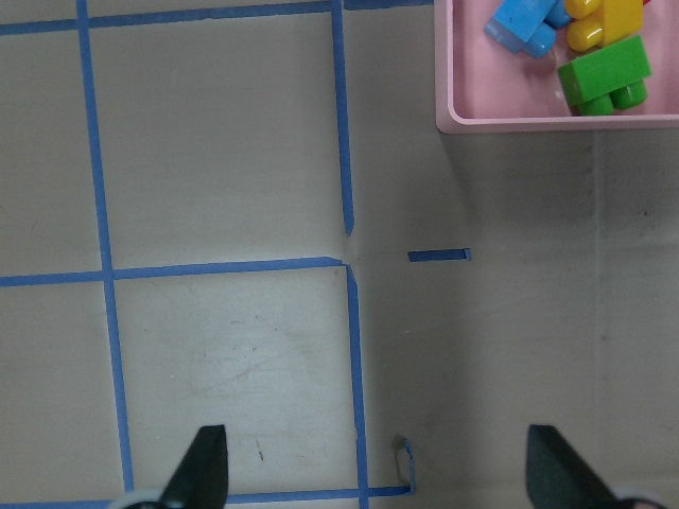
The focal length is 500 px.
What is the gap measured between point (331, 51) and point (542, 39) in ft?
0.617

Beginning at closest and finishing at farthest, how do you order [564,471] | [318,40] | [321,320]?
[564,471], [318,40], [321,320]

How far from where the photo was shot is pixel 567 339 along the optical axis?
19.46 inches

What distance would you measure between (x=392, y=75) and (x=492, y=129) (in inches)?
4.13

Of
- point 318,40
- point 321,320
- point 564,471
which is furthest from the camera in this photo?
point 321,320

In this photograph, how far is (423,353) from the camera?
498mm

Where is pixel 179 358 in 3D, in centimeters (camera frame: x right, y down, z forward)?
(-16.9, 10.7, 50.0)

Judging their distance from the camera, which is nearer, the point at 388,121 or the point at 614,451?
the point at 388,121

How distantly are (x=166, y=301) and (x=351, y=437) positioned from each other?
0.764ft

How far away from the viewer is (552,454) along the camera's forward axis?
0.125m

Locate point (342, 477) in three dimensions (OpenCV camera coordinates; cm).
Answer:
(-0.6, 23.4, 51.5)

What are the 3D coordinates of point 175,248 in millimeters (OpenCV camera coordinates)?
(-168, -4, 485)

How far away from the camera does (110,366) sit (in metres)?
0.502

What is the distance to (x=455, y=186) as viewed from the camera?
0.473 meters

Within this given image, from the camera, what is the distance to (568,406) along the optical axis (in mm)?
505

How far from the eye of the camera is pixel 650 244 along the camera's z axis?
479 mm

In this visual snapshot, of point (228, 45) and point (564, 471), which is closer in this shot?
point (564, 471)

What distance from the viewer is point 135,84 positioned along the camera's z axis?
0.463 meters

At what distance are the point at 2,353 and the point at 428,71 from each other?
50.4 cm

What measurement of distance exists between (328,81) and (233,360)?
0.941ft

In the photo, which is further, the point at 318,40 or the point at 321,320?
the point at 321,320

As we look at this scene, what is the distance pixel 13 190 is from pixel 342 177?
318mm

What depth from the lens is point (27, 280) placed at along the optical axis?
490 millimetres
